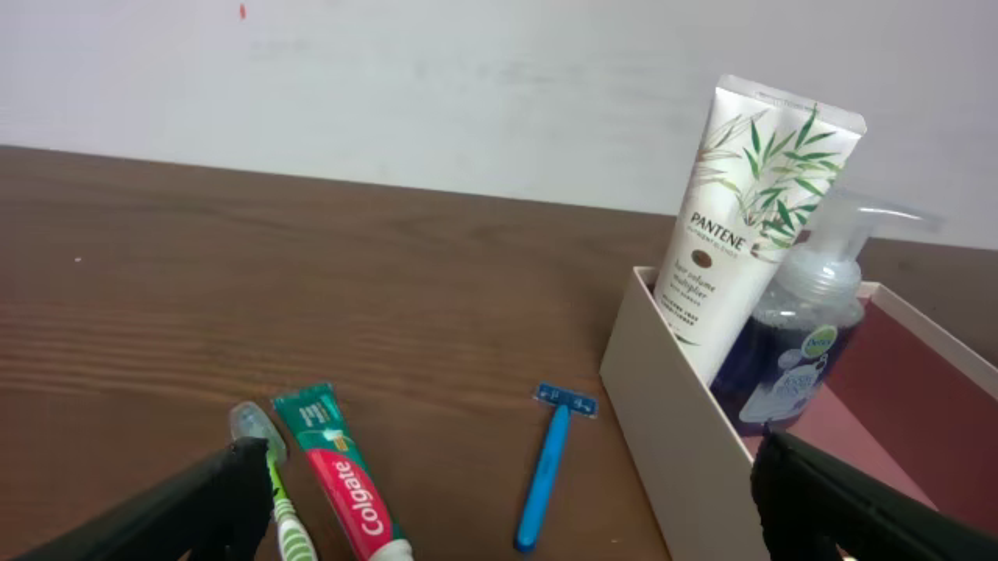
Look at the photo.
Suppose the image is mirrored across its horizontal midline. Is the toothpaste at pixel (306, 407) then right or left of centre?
left
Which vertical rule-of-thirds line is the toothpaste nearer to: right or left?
left
